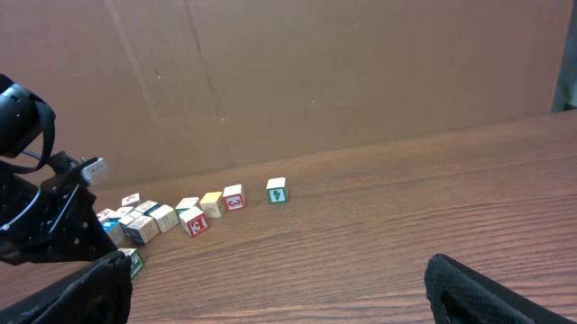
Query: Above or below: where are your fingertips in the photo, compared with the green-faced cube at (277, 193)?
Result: Below
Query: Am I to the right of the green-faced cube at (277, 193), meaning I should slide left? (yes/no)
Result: Yes
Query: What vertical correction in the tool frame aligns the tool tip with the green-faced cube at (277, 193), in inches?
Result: Down 6.9 in
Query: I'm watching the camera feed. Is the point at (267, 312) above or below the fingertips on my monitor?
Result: Below
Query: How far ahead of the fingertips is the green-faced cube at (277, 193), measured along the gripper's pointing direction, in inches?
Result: About 13.4 in
